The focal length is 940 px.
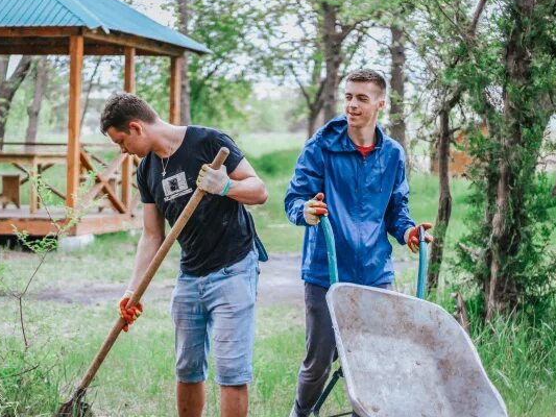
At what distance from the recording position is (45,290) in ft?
31.1

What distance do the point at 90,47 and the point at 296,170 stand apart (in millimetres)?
11193

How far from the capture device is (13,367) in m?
4.16

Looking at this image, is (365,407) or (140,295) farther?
(140,295)

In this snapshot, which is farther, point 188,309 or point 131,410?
point 131,410

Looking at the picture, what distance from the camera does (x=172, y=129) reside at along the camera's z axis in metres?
4.01

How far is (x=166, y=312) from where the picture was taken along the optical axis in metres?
8.52

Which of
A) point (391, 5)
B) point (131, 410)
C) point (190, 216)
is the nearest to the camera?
point (190, 216)

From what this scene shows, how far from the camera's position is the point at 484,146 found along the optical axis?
6134 millimetres

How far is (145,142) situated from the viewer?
155 inches

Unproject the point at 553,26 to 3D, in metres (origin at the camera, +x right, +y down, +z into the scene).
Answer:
(1.75, -1.16, 5.99)

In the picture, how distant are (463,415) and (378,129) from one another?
1.41 m

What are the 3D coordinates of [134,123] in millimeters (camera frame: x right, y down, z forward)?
(-590, -349, 3862)

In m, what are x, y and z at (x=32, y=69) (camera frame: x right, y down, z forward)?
(-5.24, -2.97, 20.13)

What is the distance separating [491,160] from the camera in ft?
20.2

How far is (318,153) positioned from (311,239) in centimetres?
39

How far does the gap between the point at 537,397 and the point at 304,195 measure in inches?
76.1

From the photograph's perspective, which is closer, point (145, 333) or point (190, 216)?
point (190, 216)

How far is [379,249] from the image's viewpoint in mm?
4241

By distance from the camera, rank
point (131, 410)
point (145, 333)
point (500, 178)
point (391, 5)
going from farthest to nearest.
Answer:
1. point (391, 5)
2. point (145, 333)
3. point (500, 178)
4. point (131, 410)

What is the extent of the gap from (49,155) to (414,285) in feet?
18.7

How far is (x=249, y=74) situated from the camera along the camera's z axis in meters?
22.6

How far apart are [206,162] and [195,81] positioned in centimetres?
1892
